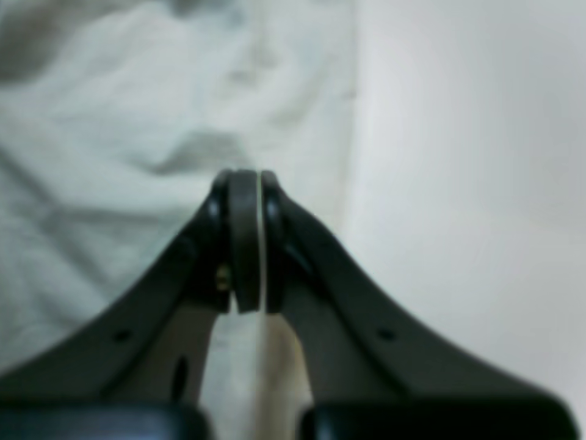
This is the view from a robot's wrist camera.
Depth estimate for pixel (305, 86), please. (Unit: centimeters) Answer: Its depth is about 18.0 centimeters.
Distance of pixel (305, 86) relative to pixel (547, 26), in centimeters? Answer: Roughly 11.2 centimeters in a straight line.
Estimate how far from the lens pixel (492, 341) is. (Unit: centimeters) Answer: Roughly 14.7 centimeters from the viewpoint.
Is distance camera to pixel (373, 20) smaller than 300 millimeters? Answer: Yes.
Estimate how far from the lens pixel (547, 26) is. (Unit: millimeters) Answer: About 164 millimeters.
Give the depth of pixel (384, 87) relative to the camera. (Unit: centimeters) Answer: 17.1 centimeters.
